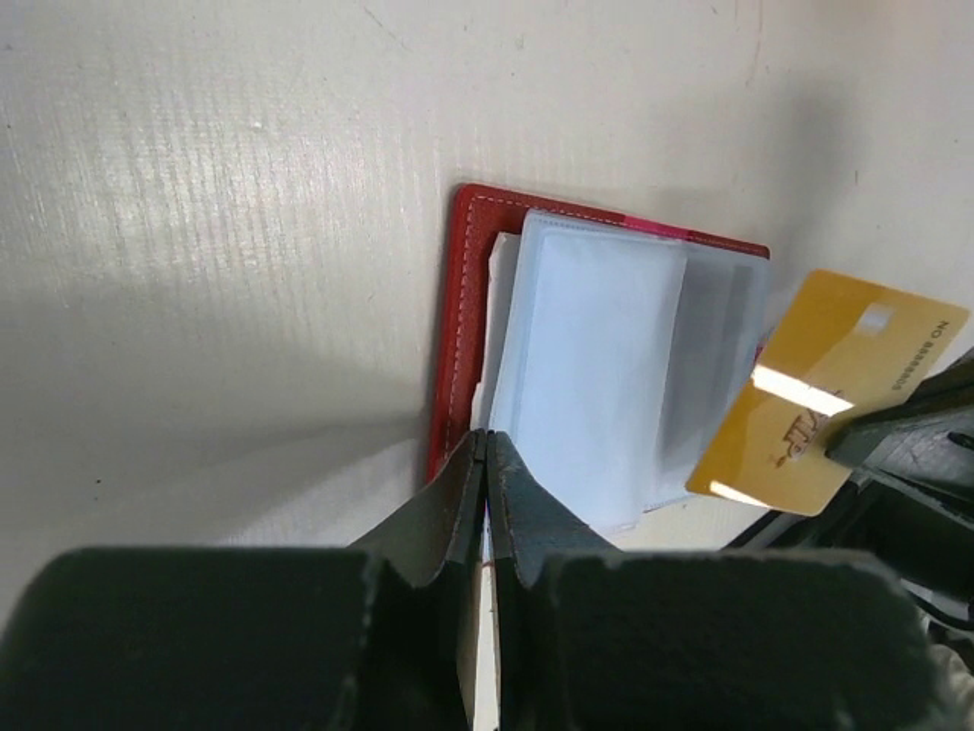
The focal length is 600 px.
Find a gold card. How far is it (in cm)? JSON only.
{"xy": [857, 343], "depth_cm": 18.4}
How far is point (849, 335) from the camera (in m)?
0.184
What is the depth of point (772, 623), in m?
0.030
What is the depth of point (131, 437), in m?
0.106
